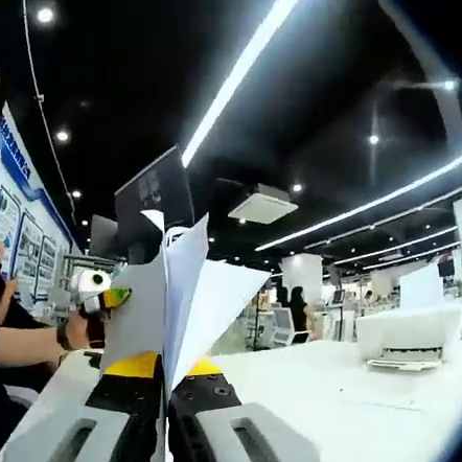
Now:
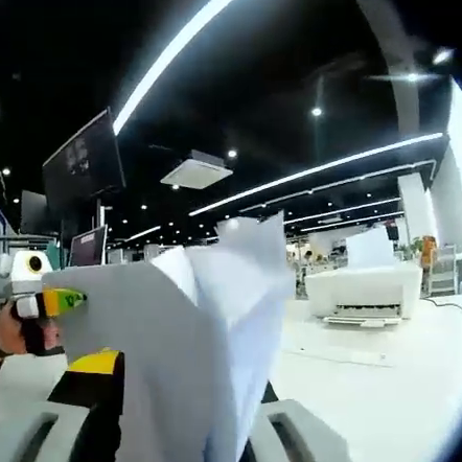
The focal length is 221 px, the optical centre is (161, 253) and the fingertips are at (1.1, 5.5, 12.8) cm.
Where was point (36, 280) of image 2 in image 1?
[96, 291]
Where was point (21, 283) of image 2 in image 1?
[84, 293]
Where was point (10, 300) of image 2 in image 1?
[76, 305]
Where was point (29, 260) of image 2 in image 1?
[92, 277]
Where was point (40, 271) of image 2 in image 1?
[100, 285]
